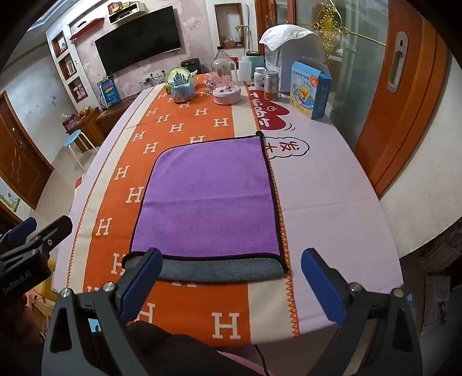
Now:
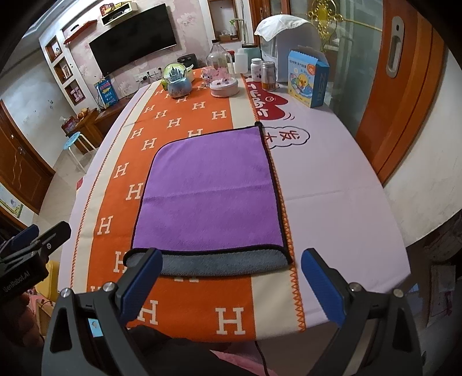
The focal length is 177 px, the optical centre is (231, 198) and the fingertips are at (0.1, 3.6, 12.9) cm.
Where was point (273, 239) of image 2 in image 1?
[270, 248]
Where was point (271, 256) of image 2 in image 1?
[268, 264]
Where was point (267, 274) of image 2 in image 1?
[263, 281]
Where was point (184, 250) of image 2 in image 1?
[183, 255]
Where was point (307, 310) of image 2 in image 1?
[302, 316]
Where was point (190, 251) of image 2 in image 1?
[189, 256]
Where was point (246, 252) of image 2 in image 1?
[244, 259]
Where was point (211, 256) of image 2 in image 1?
[209, 262]
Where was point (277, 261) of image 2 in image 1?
[274, 269]
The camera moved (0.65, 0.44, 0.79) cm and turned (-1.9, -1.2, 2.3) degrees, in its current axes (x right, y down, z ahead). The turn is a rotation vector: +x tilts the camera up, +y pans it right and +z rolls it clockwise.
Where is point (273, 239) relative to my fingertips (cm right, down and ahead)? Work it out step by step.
In image 1: (270, 248)
Lens distortion: small
Corrected for the turn = (270, 248) rotated by (1.9, 1.2, -2.3) degrees = (275, 240)
Disparity in x = 275 − 273 = 2 px, too small to triangulate
Depth ≈ 28.0 cm
Right of the camera ≈ 6.9 cm
Down from the camera ≈ 6.7 cm
Offset = (right, down, depth) − fingertips = (6.9, 6.7, 28.0) − (0.1, 3.6, 12.9) = (6.8, 3.1, 15.1) cm
Would closing now pinch that exact spot? no
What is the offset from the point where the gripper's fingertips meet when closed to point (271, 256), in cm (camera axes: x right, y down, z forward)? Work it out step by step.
In image 1: (268, 264)
Lens distortion: small
Corrected for the turn = (268, 264) rotated by (1.9, 1.2, -2.3) degrees = (274, 256)
Disparity in x = 274 − 271 = 3 px, too small to triangulate
Depth ≈ 25.3 cm
Right of the camera ≈ 6.0 cm
Down from the camera ≈ 8.7 cm
Offset = (right, down, depth) − fingertips = (6.0, 8.7, 25.3) − (0.1, 3.6, 12.9) = (5.9, 5.1, 12.4) cm
Would closing now pinch that exact spot? no
